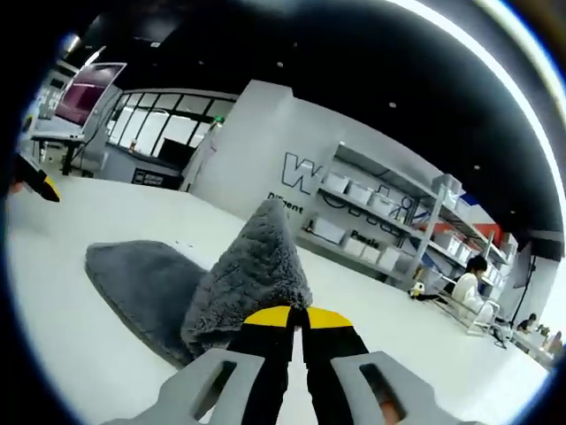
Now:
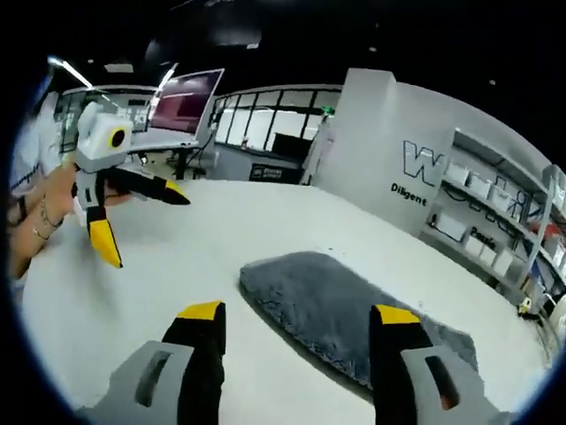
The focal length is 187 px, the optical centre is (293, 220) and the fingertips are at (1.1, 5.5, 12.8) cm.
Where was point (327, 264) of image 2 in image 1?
[166, 251]
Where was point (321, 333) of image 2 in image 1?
[139, 305]
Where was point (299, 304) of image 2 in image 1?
[126, 279]
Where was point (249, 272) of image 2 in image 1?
[93, 249]
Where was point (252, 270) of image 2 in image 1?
[96, 248]
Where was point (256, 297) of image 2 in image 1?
[93, 270]
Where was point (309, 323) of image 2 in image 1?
[130, 295]
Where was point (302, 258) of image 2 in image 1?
[145, 244]
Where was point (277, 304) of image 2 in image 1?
[107, 277]
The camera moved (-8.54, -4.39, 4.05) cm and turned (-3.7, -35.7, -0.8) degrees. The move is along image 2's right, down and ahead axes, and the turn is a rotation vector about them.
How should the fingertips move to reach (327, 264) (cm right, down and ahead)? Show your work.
In image 1: (166, 251)
Lens distortion: too large to triangulate
Depth by eye ≈ 30.5 cm
Right of the camera ≈ 5.8 cm
Down from the camera ≈ 7.3 cm
Offset = (right, down, depth) - fingertips = (5.8, 7.3, 30.5) - (1.1, 5.5, 12.8) = (4.7, 1.8, 17.7) cm
Between the fingers? no
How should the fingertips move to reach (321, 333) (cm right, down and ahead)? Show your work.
In image 1: (139, 305)
Lens distortion: large, but it has little effect on this depth
With the camera's turn undone = (139, 305) rotated by (3.7, 35.7, 0.8) degrees = (281, 273)
Shift in y = 273 - 333 = -60 px
Pixels from centre = 273 - 220 = 53 px
Depth = (focal length × move down - pixels from centre × move ahead) / shift = (187 × (-4.39) - 53 × 4.05) / (-60) = (-820.93 - 214.65) / (-60) = -1035.58 / (-60) = 17.3 cm
Right of the camera ≈ 3.0 cm
Down from the camera ≈ 12.1 cm
Offset = (right, down, depth) - fingertips = (3.0, 12.1, 17.3) - (1.1, 5.5, 12.8) = (1.9, 6.6, 4.5) cm
Between the fingers? no
